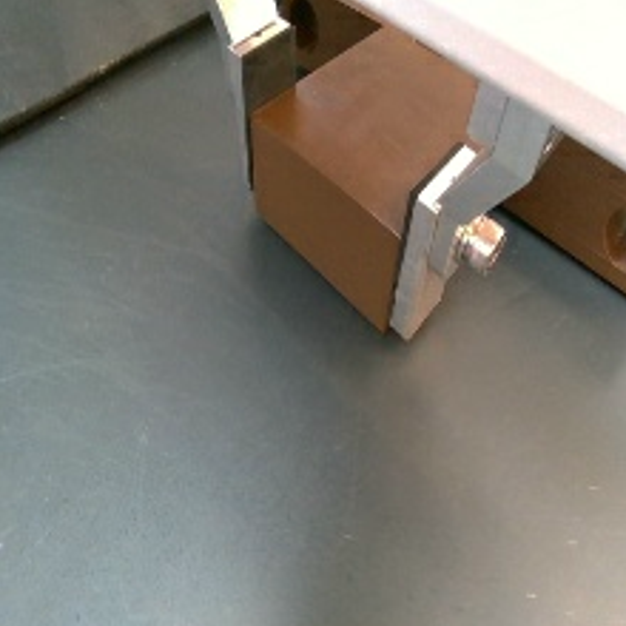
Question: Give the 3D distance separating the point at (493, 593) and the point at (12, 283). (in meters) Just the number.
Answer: 0.159

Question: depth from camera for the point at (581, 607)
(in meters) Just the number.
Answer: 0.102

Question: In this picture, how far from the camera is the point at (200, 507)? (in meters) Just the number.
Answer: 0.110

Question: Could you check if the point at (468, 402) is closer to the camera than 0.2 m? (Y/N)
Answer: Y

